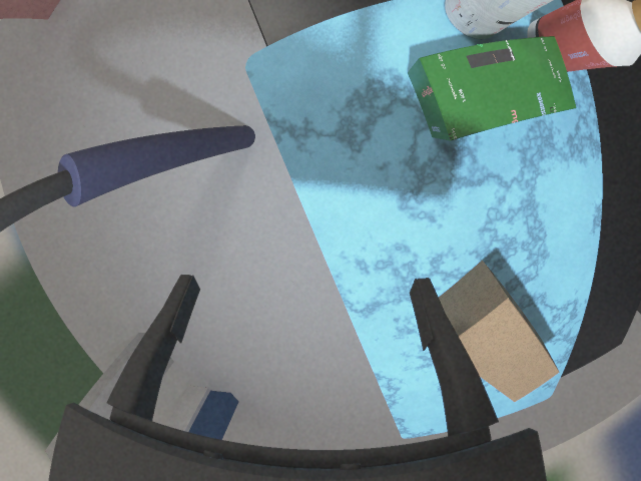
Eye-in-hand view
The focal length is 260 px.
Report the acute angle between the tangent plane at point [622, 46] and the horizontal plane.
60°
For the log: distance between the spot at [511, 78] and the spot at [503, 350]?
9.6 inches
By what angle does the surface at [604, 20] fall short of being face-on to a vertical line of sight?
60°
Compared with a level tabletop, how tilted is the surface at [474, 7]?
90°
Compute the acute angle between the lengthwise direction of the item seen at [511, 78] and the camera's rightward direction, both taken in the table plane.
23°
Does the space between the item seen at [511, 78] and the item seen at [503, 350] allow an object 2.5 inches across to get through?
yes
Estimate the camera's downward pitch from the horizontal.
63°
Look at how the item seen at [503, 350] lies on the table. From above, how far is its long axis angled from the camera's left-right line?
38°
